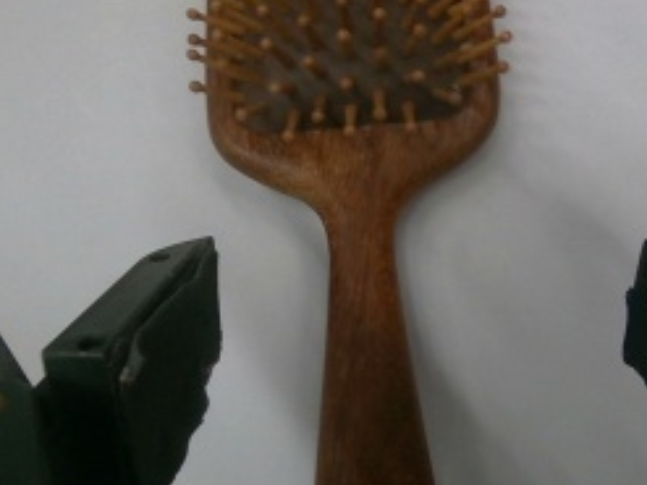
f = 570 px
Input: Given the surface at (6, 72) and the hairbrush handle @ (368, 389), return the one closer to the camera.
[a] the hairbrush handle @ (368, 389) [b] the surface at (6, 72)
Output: [a]
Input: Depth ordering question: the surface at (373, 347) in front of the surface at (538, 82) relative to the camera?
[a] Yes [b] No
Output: [a]
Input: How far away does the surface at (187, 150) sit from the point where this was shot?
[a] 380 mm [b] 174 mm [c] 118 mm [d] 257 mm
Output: [b]
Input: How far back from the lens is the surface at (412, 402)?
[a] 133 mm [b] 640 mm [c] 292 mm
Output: [a]
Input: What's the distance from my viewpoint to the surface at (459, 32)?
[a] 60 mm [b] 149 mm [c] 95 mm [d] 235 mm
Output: [b]
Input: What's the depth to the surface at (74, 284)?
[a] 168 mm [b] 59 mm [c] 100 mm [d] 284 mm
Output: [a]
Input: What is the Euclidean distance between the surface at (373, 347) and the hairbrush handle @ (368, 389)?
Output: 10 mm
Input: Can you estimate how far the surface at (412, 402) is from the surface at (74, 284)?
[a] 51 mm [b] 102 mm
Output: [b]
